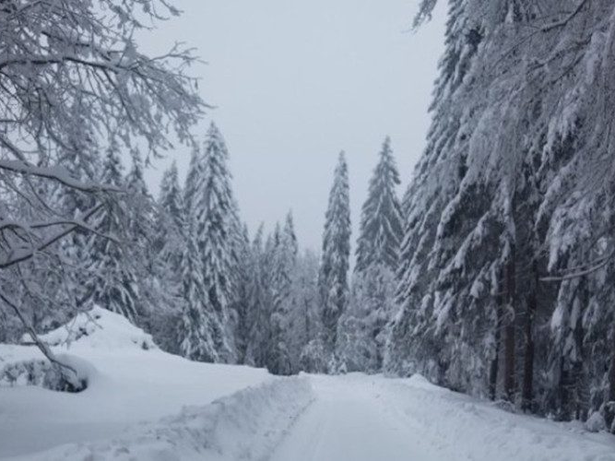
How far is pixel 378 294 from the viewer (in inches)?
1621

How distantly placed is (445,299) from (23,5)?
508 inches

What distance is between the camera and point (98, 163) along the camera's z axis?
28.6ft

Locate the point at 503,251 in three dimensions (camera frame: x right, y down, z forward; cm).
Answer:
(463, 49, 1402)

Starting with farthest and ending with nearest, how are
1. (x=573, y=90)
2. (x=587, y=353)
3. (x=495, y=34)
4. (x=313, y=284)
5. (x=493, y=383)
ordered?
(x=313, y=284)
(x=493, y=383)
(x=587, y=353)
(x=495, y=34)
(x=573, y=90)

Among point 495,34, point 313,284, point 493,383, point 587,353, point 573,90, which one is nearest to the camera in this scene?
point 573,90

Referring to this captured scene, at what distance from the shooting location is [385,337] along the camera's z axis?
36415mm

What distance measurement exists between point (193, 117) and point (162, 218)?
1.39 meters

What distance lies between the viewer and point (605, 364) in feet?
42.5

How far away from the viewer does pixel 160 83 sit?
7560mm

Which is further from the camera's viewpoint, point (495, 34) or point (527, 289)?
point (527, 289)

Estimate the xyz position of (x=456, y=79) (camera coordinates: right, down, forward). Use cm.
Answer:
(409, -413, 1633)

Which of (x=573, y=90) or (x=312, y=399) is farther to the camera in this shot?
(x=312, y=399)

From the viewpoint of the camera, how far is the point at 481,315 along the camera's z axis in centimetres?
1608

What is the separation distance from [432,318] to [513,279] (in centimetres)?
342

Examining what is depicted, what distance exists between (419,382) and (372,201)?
922 inches

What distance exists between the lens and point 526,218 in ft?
46.2

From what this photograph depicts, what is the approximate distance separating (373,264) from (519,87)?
36.4 metres

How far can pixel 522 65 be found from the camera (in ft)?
18.4

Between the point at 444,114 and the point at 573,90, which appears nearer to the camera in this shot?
the point at 573,90

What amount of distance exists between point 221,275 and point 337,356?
11306mm

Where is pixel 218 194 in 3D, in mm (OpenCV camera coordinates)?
(-5767, -2349, 38743)

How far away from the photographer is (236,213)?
49.1 metres
